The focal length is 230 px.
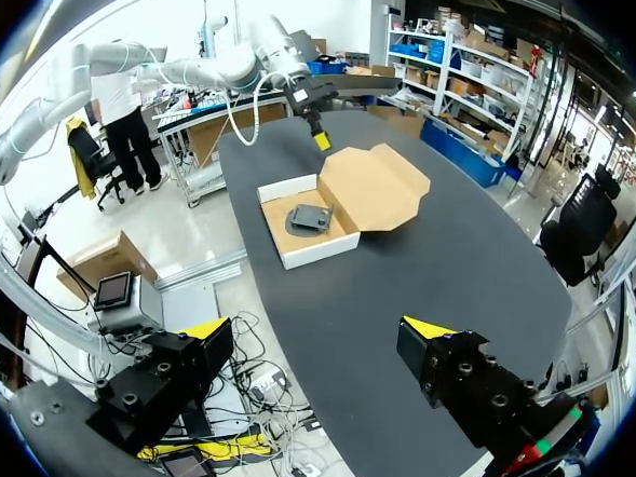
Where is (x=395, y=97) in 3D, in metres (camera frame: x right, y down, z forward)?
(1.161, -2.119, 2.798)

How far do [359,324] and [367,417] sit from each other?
14.5cm

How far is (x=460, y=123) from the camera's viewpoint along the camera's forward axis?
2168mm

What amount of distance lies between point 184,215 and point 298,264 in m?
1.584

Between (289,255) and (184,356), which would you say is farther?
(289,255)

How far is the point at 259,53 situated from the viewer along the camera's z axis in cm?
40.2

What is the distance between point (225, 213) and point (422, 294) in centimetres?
151.9

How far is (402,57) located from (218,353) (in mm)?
4187

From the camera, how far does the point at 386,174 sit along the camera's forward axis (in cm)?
47.5

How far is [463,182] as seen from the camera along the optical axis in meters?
0.595

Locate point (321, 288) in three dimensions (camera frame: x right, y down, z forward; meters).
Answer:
(0.005, 0.082, 0.368)

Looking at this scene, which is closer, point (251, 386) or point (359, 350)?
point (359, 350)

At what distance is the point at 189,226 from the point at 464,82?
3310 mm

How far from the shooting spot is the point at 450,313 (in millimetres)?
331

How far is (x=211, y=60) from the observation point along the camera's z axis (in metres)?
0.359

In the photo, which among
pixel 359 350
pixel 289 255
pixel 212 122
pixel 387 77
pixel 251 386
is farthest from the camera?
pixel 387 77

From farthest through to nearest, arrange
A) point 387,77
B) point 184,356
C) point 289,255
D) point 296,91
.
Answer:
point 387,77, point 296,91, point 289,255, point 184,356

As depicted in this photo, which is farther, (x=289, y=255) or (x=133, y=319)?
(x=133, y=319)

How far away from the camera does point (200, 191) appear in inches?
62.02

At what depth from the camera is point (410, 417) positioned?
22.6 centimetres

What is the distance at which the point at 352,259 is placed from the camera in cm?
40.7

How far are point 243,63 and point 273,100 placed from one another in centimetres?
115.9

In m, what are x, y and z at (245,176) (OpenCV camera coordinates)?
(-0.195, -0.169, 0.579)
